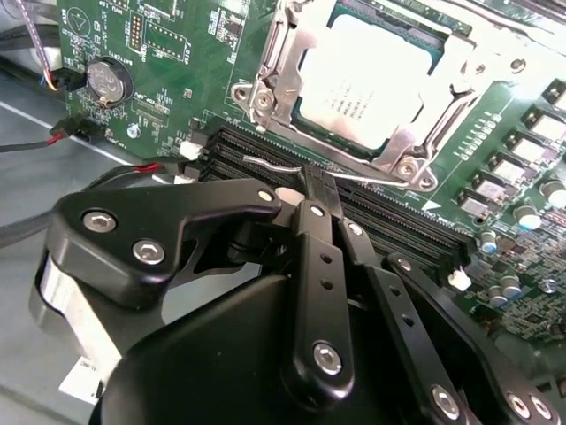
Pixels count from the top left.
What's the depth to the coin battery at [108, 81]?
=> 170 mm
Does the gap between the lens and the point at [270, 76] exceed 100 mm?
=> yes
Estimate, in the real 3D scene, the distance from the point at [270, 76] to the coin battery at [108, 81].
=> 84 mm
please estimate depth for point [54, 72]
=> 172 mm
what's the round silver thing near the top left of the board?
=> It's a coin cell battery.
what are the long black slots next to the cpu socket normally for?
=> holding RAM modules
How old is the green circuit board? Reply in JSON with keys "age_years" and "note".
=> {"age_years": null, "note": "can't tell the board's age from a photo"}
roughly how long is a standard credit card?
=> about 8.6 cm
